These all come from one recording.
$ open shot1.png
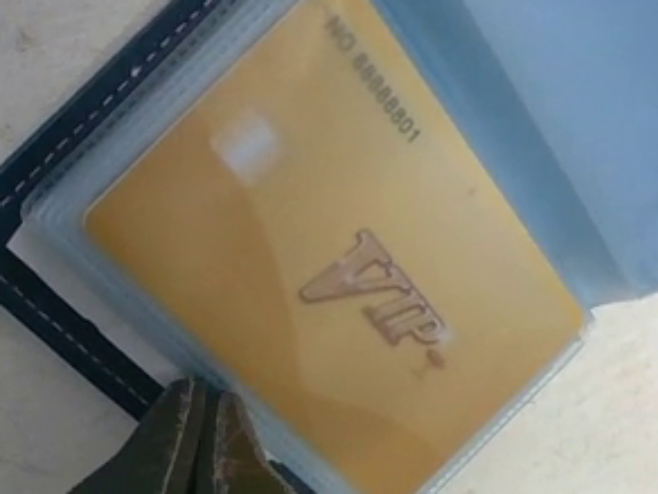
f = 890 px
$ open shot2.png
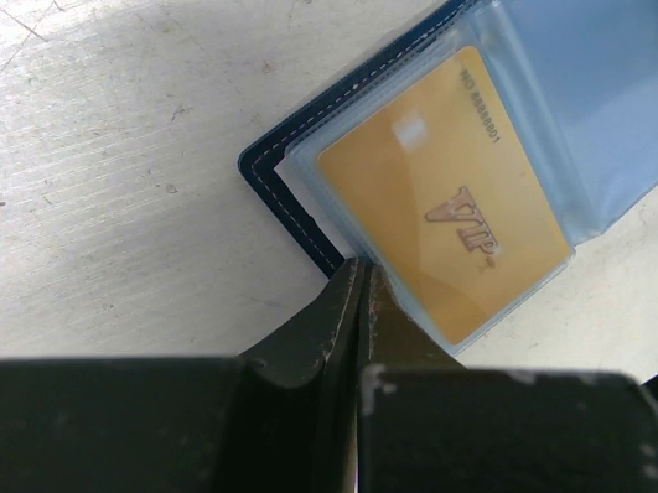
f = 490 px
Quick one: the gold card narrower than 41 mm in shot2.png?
No.
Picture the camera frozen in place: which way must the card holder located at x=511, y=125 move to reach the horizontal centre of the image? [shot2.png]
left
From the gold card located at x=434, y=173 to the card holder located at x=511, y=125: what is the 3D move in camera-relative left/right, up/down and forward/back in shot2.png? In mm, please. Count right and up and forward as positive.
[+23, +15, +4]
